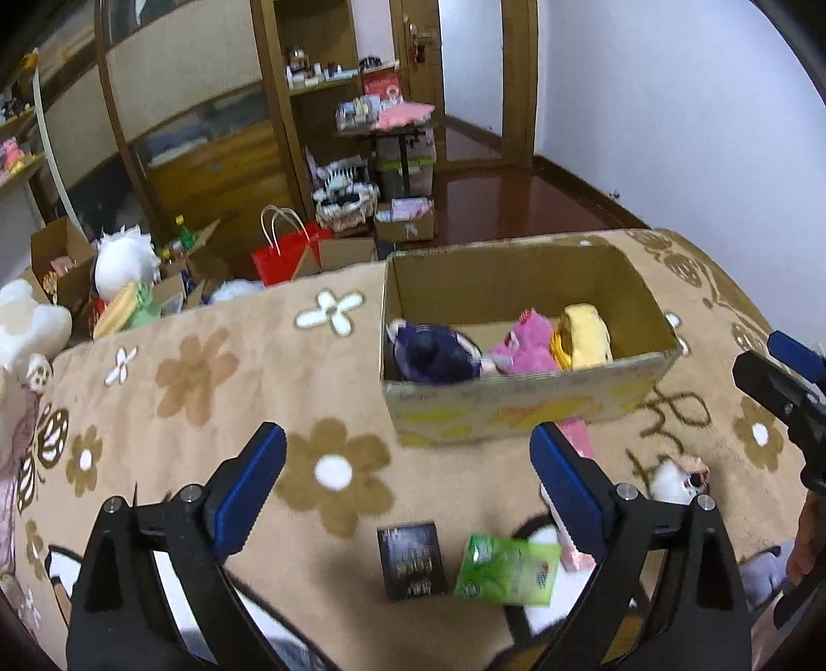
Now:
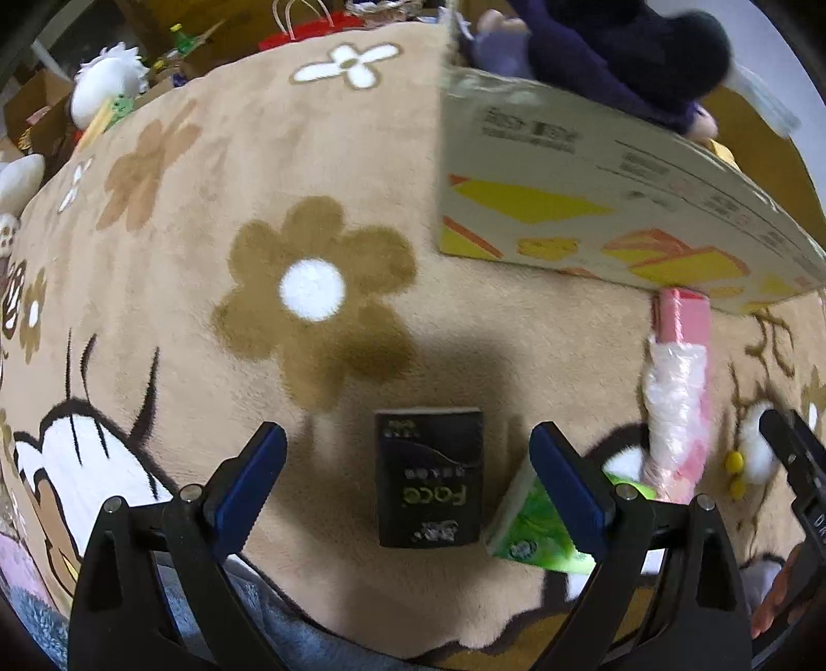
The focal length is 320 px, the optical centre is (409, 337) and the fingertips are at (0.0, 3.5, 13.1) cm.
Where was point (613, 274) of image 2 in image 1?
[505, 432]
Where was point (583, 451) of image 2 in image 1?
[507, 535]
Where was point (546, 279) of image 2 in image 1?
[466, 447]
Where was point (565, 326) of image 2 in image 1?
[481, 470]
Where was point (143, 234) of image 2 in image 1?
[206, 430]
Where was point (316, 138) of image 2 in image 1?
[321, 377]
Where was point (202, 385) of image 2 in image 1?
[272, 527]
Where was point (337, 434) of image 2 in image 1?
[357, 548]
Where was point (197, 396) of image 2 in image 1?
[267, 533]
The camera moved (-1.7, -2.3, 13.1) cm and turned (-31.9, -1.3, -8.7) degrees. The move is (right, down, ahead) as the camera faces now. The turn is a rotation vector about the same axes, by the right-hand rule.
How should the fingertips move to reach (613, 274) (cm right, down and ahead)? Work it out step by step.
Same point in image 1: (505, 432)
Lens distortion: too large to triangulate
Estimated depth ~ 13.8 cm
Right of the camera ~ 10.5 cm
Down from the camera ~ -3.3 cm
From the fingertips = (right, down, depth) - fingertips = (10.5, -3.3, 13.8) - (0.0, 3.5, 13.1) = (10.5, -6.8, 0.7) cm
Would closing now pinch that exact spot? no
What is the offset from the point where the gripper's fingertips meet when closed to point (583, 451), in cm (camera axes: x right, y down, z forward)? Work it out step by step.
Same point in image 1: (507, 535)
Lens distortion: too large to triangulate
Estimated depth ~ 13.8 cm
Right of the camera ~ 8.9 cm
Down from the camera ~ 5.8 cm
From the fingertips = (right, down, depth) - fingertips = (8.9, 5.8, 13.8) - (0.0, 3.5, 13.1) = (8.9, 2.3, 0.7) cm
Would closing now pinch that exact spot? no
